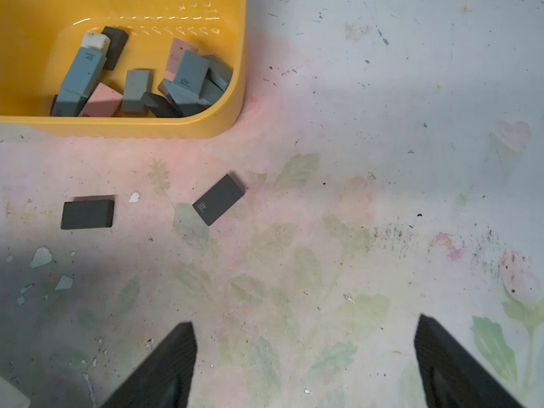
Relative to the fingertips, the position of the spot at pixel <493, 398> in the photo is lower.
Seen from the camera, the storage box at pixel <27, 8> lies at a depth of 30.2 cm.
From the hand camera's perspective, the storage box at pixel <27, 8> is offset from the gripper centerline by 8.8 cm up.
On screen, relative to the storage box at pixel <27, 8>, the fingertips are lower.
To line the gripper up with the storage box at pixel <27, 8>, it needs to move 28.3 cm to the left.
